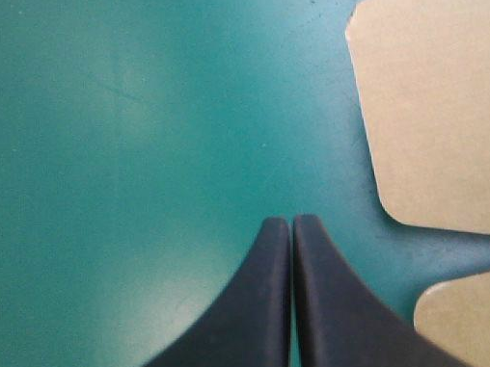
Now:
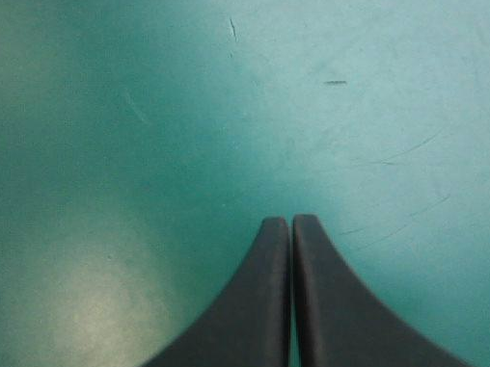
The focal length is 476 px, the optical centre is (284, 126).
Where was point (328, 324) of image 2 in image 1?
on the gripper
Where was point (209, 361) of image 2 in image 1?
on the gripper
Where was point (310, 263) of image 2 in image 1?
on the gripper
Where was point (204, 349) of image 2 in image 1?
on the gripper
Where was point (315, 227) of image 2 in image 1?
on the gripper
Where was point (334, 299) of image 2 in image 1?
on the gripper
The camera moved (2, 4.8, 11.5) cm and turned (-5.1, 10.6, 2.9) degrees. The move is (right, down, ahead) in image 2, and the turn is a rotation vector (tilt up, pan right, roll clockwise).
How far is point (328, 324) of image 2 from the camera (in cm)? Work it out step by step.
Same point in image 1: it moves with the camera, so can't triangulate
Estimated depth: about 7.2 cm
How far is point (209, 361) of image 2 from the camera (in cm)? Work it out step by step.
Same point in image 1: it moves with the camera, so can't triangulate
Estimated depth: about 6.2 cm
